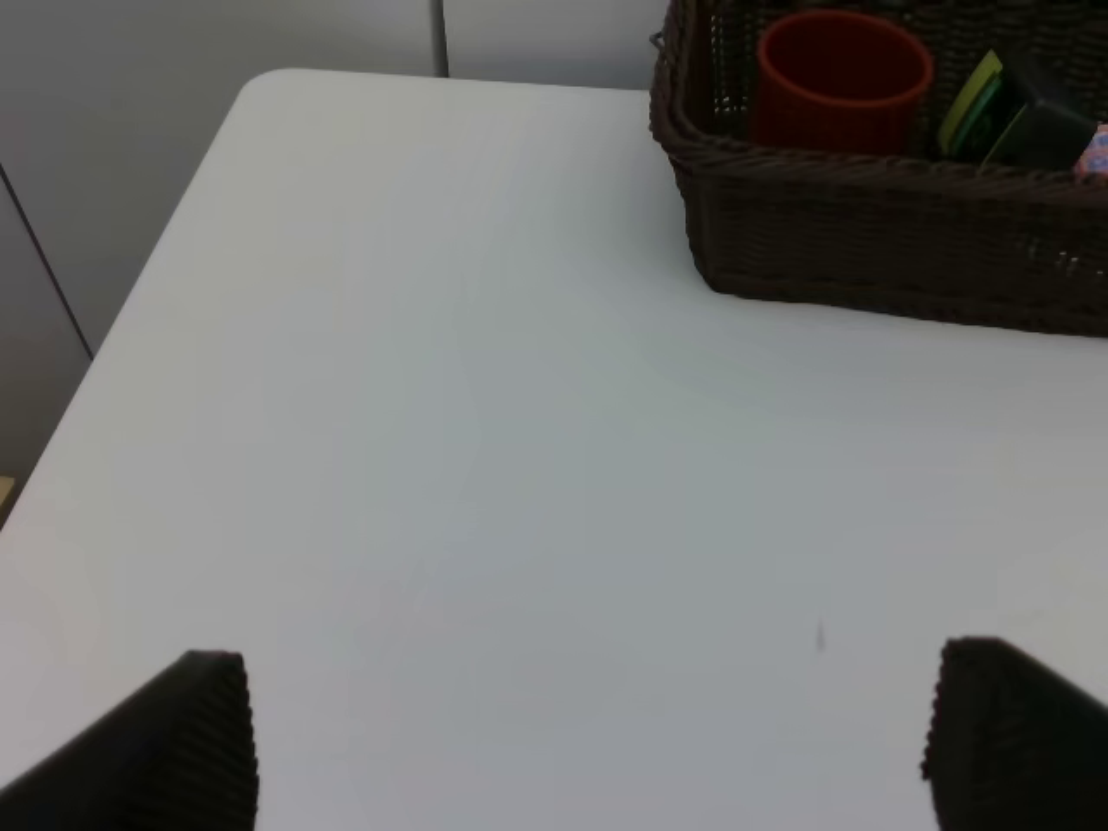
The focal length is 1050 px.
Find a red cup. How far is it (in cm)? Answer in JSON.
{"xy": [843, 78], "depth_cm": 56.1}
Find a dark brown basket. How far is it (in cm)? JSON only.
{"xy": [906, 234], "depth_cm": 48.6}
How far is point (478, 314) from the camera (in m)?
0.546
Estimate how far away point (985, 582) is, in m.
0.441
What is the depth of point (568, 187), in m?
0.614
